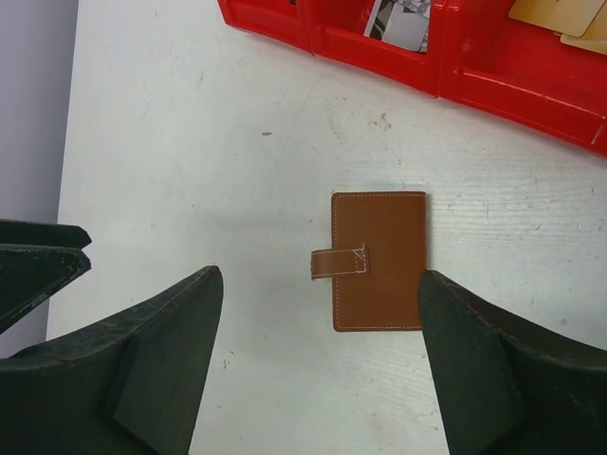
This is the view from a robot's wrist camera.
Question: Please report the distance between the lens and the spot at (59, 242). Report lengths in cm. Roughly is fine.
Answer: Around 26cm.

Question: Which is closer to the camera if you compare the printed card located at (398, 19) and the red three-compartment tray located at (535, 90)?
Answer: The red three-compartment tray.

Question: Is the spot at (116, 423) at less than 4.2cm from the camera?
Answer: No.

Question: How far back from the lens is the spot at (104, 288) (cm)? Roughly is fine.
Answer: Around 56cm.

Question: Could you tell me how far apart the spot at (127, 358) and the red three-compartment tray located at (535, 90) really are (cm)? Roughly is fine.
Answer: Around 26cm.

